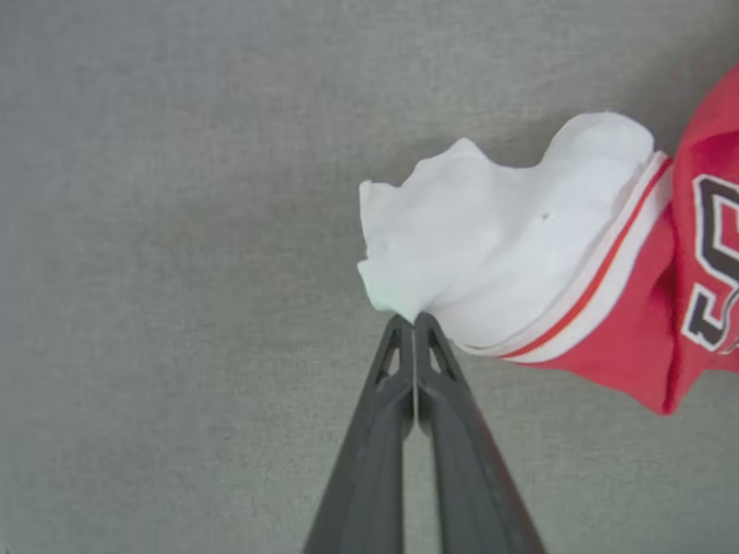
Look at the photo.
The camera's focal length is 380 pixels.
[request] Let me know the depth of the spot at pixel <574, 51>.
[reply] 7.2 in
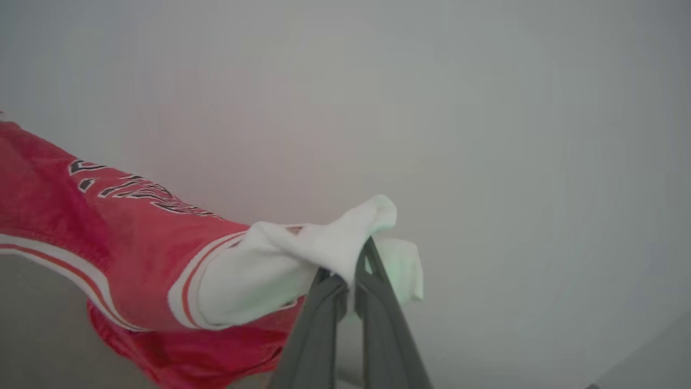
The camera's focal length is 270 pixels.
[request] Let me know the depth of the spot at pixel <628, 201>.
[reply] 9.2 in
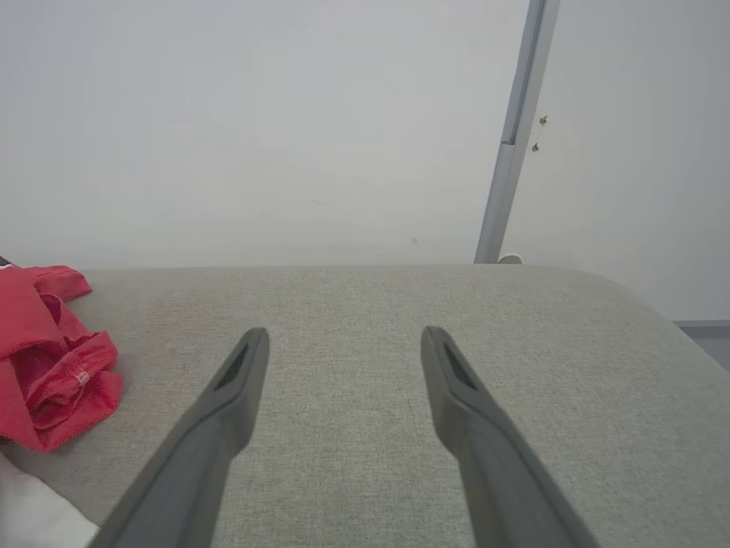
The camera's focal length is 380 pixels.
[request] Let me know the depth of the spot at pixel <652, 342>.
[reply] 14.1 in
